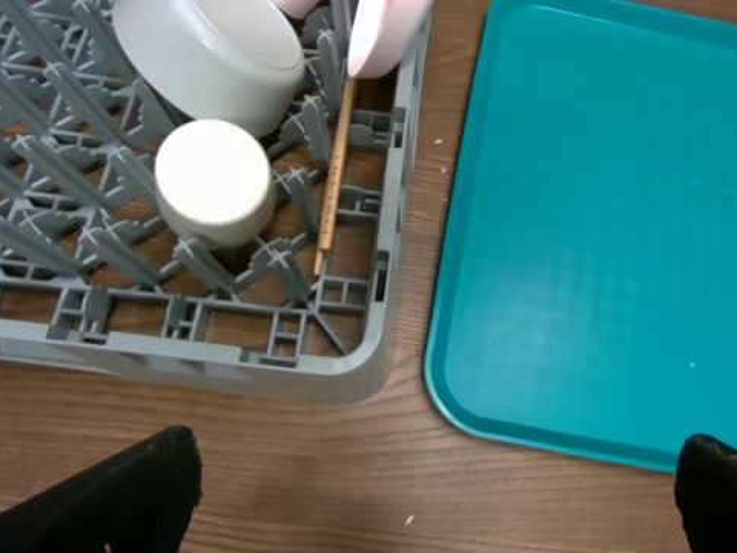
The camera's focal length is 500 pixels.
Along the direction of approach, how far does the cup seen at 212,48 lie ahead of the tips? 23.7 centimeters.
Along the direction of approach, how far does the wooden chopstick lie ahead of the tips? 27.6 centimeters.
distance left right from fingers to the wooden chopstick? 7.4 centimeters to the left.
how much sideways and how much vertical for the gripper to target the cup seen at 212,48 12.9 centimeters to the left; 6.6 centimeters up.
